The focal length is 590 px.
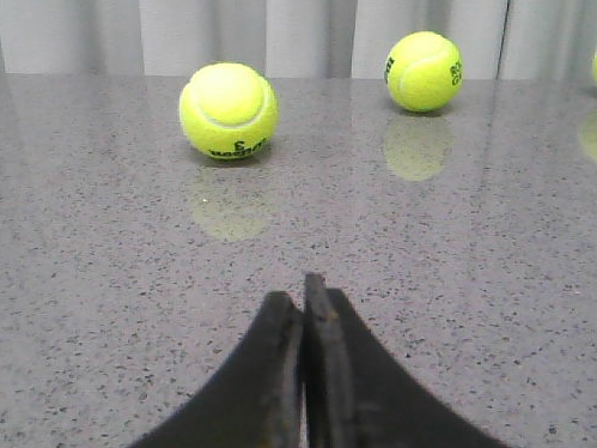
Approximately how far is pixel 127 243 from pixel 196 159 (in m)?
0.125

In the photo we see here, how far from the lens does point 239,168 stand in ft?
1.371

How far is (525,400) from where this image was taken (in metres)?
0.216

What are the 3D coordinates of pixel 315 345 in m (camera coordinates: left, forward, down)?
(-0.003, 0.103, 0.021)

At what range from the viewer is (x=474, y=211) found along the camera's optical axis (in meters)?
0.351

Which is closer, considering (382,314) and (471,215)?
(382,314)

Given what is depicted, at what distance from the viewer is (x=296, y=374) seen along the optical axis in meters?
0.100

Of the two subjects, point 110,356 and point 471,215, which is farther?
point 471,215

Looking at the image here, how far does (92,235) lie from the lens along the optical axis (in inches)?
13.10

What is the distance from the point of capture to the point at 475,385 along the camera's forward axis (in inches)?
8.79

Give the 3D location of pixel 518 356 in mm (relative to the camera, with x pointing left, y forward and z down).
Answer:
(-88, 237, 52)

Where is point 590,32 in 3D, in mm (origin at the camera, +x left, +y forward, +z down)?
(-317, 632, -207)

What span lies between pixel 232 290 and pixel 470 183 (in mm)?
190

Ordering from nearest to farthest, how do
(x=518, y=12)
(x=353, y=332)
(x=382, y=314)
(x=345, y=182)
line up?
(x=353, y=332) < (x=382, y=314) < (x=345, y=182) < (x=518, y=12)

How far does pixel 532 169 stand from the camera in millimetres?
408

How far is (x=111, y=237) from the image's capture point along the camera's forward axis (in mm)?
330

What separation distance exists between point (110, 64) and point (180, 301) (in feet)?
1.619

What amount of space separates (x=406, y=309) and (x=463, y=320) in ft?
0.082

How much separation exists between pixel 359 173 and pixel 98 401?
0.244 meters

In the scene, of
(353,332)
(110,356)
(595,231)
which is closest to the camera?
(353,332)

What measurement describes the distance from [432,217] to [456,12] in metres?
0.362

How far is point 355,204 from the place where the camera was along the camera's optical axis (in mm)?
364

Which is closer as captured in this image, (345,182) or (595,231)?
(595,231)
